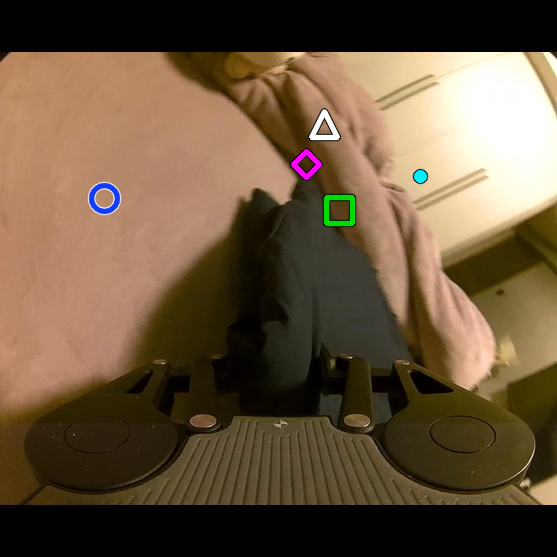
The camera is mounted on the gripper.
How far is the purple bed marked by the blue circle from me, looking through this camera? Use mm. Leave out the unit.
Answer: 160
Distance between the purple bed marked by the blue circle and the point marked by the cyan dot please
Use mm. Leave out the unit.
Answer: 2004
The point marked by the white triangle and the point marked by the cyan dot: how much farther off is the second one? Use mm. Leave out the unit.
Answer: 1222
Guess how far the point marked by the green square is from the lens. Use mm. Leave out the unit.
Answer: 473
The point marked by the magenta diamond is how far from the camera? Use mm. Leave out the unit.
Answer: 461
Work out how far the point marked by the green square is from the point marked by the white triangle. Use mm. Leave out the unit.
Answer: 165
